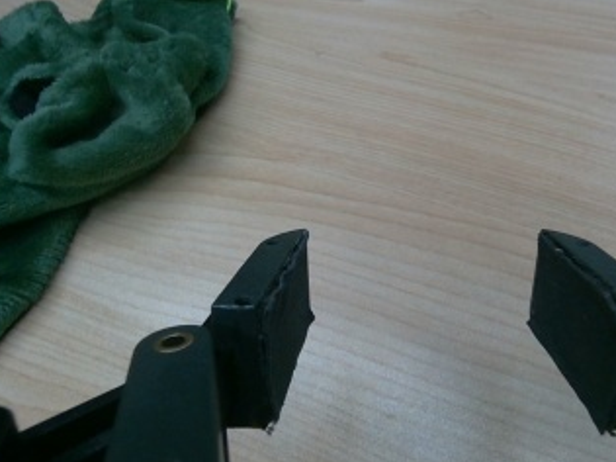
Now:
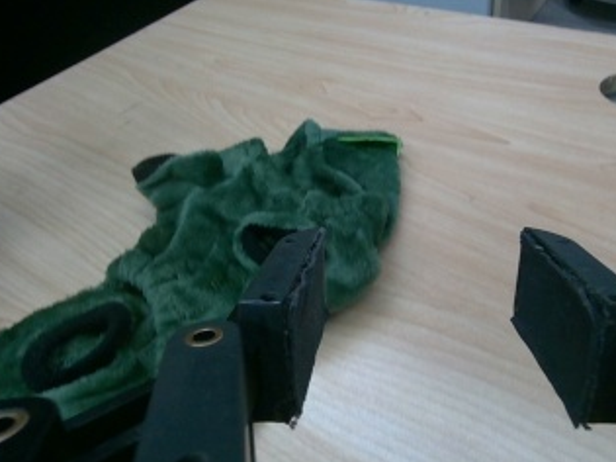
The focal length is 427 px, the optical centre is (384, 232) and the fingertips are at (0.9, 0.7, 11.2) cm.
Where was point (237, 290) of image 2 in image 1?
[2, 162]
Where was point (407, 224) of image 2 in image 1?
[242, 83]
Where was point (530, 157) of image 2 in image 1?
[385, 11]
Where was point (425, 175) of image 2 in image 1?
[265, 36]
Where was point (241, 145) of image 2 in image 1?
[24, 9]
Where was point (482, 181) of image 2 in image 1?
[330, 36]
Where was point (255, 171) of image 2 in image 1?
[43, 37]
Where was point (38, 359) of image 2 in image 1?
out of view
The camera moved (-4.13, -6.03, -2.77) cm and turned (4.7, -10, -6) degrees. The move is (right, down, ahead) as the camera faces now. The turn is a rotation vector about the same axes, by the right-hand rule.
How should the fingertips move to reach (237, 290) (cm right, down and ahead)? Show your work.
Match in image 1: (2, 162)
Lens distortion: small
With the camera's turn undone = (2, 162) rotated by (-4.7, 10, 6) degrees = (129, 173)
Shift in y = 173 − 290 = -117 px
Pixels from centre = 173 − 232 = -59 px
Depth = (focal length × move down − pixels from centre × move ahead) / shift = (427 × (-6.03) − (-59) × (-2.77)) / (-117) = (-2574.81 − 163.43) / (-117) = -2738.24 / (-117) = 23.4 cm
Right of the camera = (x − centre x) × depth / focal length = (237 − 384) × 23.4 / 427 = -8.1 cm
Down from the camera = (y − centre y) × depth / focal length = (290 − 232) × 23.4 / 427 = 3.2 cm
From the fingertips = (right, down, depth) − fingertips = (-8.1, 3.2, 23.4) − (0.9, 0.7, 11.2) = (-9.0, 2.5, 12.2) cm
Would closing now pinch that exact spot? no
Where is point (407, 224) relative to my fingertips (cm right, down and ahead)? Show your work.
Match in image 1: (242, 83)
Lens distortion: small
With the camera's turn undone = (242, 83) rotated by (-4.7, 10, 6) degrees = (337, 117)
Shift in y = 117 − 224 = -107 px
Pixels from centre = 117 − 232 = -115 px
Depth = (focal length × move down − pixels from centre × move ahead) / shift = (427 × (-6.03) − (-115) × (-2.77)) / (-107) = (-2574.81 − 318.55) / (-107) = -2893.36 / (-107) = 27.0 cm
Right of the camera = (x − centre x) × depth / focal length = (407 − 384) × 27.0 / 427 = 1.5 cm
Down from the camera = (y − centre y) × depth / focal length = (224 − 232) × 27.0 / 427 = -0.5 cm
From the fingertips = (right, down, depth) − fingertips = (1.5, -0.5, 27.0) − (0.9, 0.7, 11.2) = (0.6, -1.2, 15.8) cm
Would closing now pinch that exact spot? no
